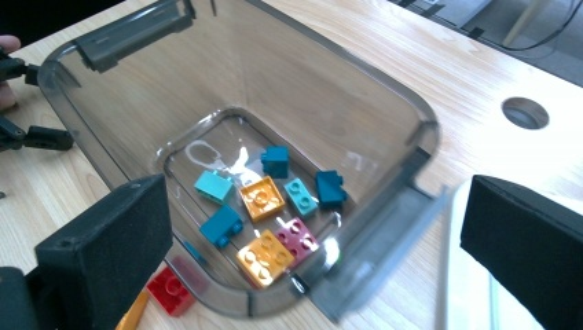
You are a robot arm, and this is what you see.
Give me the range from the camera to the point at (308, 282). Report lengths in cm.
approximately 13 centimetres
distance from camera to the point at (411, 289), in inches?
approximately 10 inches
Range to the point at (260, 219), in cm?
approximately 27 centimetres
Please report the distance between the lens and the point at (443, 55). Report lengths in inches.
approximately 15 inches
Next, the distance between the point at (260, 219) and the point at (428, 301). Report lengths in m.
approximately 0.15 metres
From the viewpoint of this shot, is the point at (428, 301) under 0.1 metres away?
no
